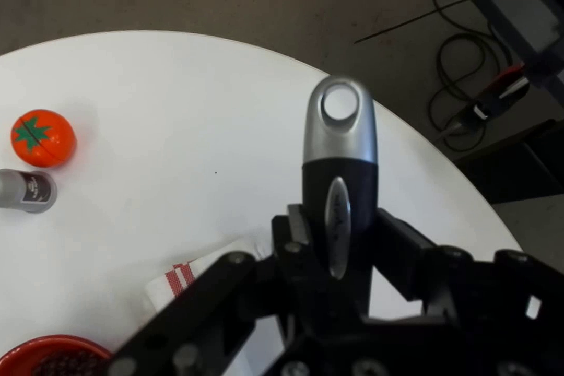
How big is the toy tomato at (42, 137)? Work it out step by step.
Real span ~ 5.8 cm
Endpoints: (31, 110), (54, 165)
Span in pixels = sqrt((54 - 31)**2 + (165 - 110)**2) = 60 px
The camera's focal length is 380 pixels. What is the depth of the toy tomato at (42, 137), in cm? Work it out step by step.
Depth = focal length * real span / span in pixels = 380 * 5.8 / 60 = 36.7 cm
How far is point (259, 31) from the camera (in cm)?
129.0
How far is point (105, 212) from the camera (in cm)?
41.0
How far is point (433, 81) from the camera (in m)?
1.23
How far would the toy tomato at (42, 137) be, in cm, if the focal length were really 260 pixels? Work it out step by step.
Depth = focal length * real span / span in pixels = 260 * 5.8 / 60 = 25.1 cm
